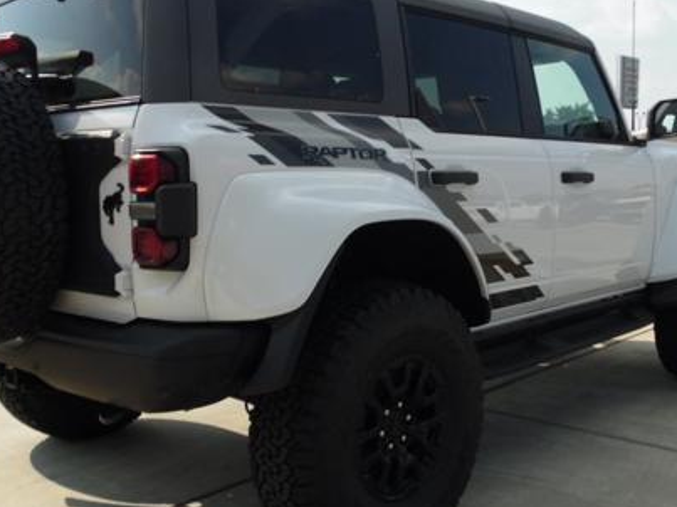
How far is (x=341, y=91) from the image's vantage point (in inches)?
111

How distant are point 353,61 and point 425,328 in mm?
965

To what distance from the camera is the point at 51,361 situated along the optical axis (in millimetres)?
2498

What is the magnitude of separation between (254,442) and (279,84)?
1127mm

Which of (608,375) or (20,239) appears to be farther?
(608,375)

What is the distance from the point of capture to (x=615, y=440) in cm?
393

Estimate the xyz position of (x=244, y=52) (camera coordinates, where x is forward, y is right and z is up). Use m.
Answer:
(2.54, -0.29, 0.62)

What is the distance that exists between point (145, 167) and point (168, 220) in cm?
17

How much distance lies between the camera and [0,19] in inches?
130

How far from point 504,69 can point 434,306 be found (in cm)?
137

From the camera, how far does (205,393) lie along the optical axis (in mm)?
2301

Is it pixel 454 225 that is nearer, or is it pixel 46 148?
pixel 46 148

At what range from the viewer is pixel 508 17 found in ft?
12.3

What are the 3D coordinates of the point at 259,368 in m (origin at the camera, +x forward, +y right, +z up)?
(2.39, -0.23, -0.34)

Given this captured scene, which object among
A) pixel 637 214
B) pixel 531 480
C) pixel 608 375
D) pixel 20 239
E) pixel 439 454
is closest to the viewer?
pixel 20 239

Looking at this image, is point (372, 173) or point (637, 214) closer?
point (372, 173)

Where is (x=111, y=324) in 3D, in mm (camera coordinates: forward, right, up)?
(2456, -680, -214)

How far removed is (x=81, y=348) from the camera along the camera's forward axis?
2.38m

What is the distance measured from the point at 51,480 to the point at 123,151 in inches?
70.9

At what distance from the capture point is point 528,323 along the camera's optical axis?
3.64m

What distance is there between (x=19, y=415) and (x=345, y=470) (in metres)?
1.94

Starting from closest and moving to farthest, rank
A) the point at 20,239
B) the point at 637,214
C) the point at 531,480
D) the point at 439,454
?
the point at 20,239 → the point at 439,454 → the point at 531,480 → the point at 637,214

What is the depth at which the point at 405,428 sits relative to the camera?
9.02 feet
